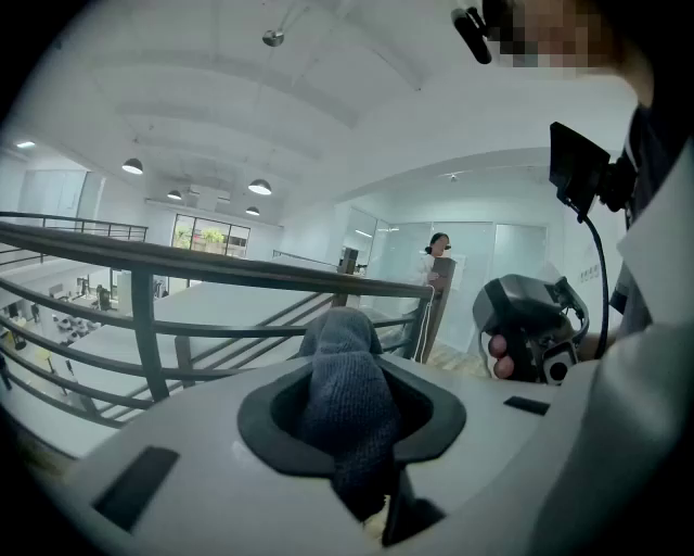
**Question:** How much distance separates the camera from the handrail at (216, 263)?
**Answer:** The camera is 0.38m from the handrail at (216, 263).

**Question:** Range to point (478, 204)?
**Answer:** That's 2.55m.

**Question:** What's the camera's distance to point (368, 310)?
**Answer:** Maybe 4.24m.

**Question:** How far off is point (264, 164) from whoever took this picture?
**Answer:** I'd say 3.78m.

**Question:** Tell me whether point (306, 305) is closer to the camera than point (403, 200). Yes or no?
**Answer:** Yes.

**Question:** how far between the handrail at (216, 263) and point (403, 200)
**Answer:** That's roughly 4.49m.

